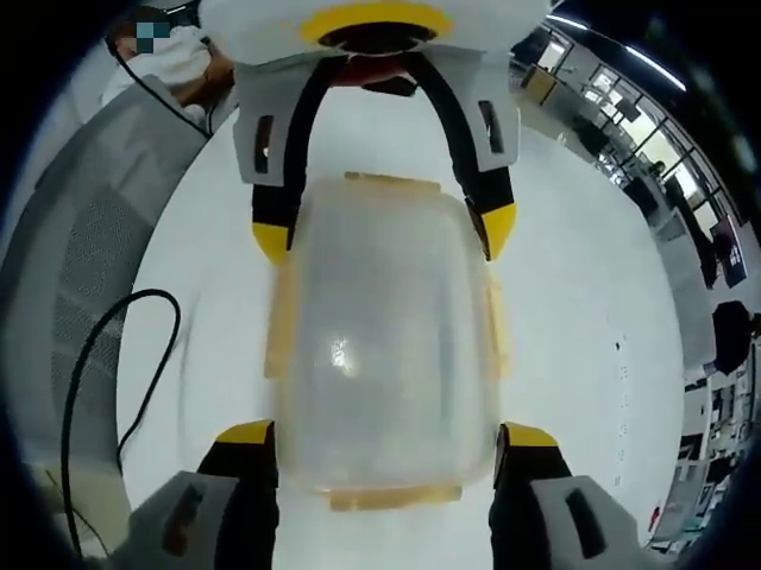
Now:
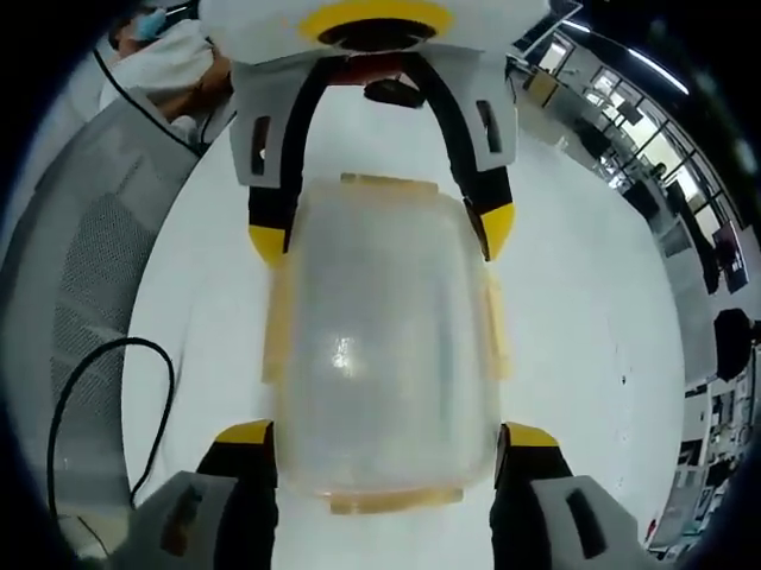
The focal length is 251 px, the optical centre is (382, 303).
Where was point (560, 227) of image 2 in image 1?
[545, 199]
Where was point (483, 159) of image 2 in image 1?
on the gripper
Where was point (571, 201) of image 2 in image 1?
[557, 179]
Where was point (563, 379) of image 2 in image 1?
[552, 333]
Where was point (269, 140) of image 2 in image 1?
on the gripper
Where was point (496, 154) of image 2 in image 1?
on the gripper
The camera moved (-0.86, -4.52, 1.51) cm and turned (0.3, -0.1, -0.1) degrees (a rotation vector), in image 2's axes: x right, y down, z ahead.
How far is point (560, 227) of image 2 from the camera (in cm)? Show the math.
Match in image 1: (545, 199)
Lens distortion: too large to triangulate
Depth by eye ≈ 27.6 cm
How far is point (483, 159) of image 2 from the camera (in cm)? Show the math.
Match in image 1: it moves with the camera, so can't triangulate
Depth by eye ≈ 9.4 cm
